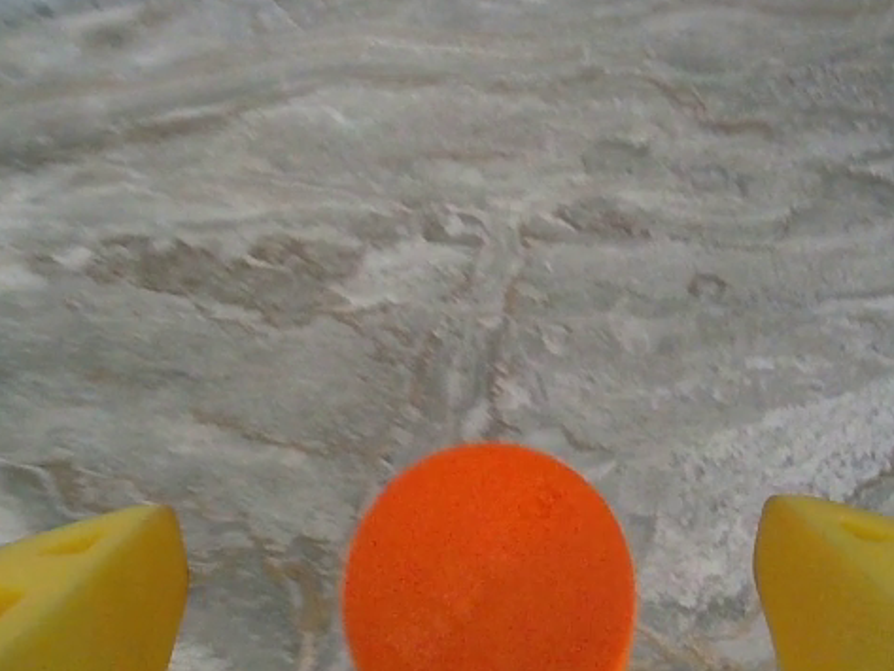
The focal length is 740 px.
Distance from the fingertips to the orange cap: 3 centimeters.
